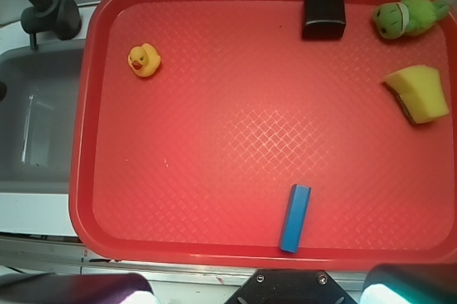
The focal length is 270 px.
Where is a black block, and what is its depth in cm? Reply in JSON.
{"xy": [322, 15], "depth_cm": 26.2}
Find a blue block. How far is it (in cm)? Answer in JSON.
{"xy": [295, 217], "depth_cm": 25.1}
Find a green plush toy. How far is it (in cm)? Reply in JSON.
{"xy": [405, 15], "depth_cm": 25.0}
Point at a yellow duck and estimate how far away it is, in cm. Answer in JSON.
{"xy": [143, 58], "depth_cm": 27.2}
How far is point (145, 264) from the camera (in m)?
0.28
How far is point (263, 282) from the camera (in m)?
0.26
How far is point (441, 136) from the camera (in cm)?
27.2
